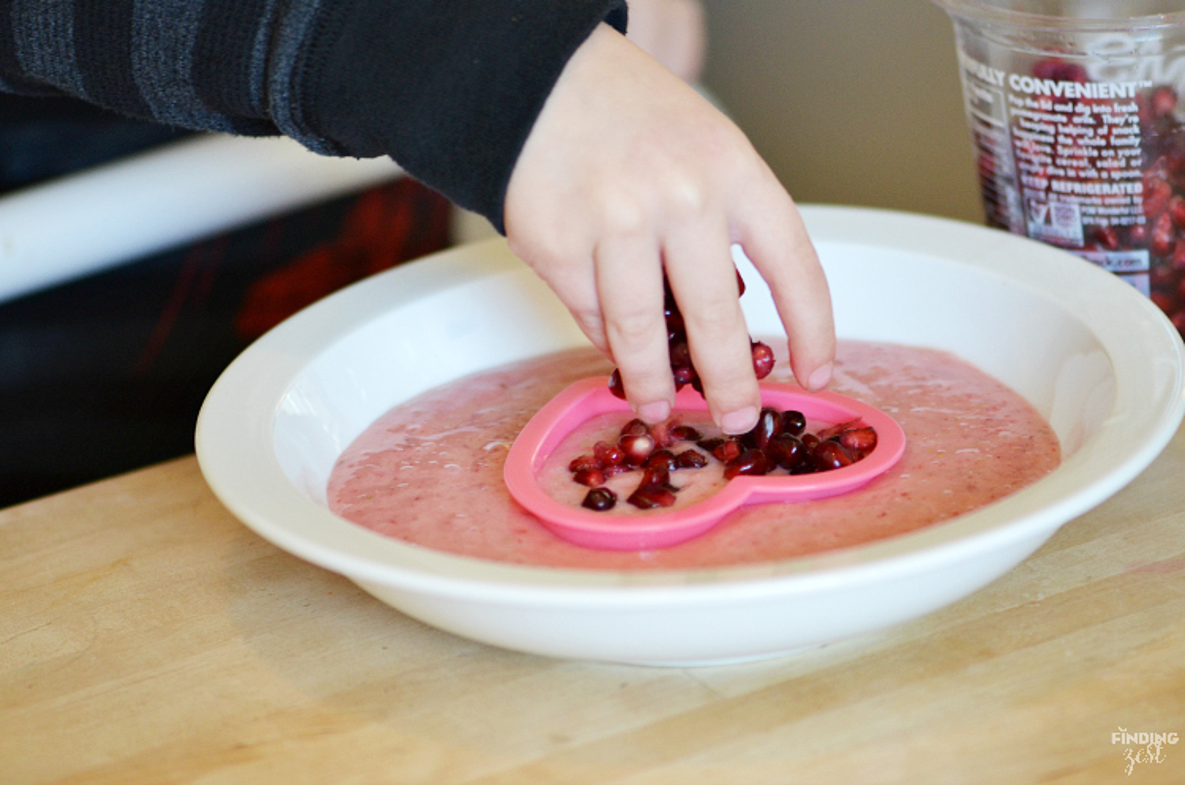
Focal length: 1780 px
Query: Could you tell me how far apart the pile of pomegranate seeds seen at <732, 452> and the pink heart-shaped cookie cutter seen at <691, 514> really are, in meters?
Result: About 0.035 m.
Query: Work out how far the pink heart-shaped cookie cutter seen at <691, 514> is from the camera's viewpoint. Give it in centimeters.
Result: About 42.2 cm.
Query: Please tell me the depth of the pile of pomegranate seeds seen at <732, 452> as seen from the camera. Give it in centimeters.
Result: About 45.2 cm.
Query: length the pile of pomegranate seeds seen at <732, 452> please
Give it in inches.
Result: About 3.1 in.
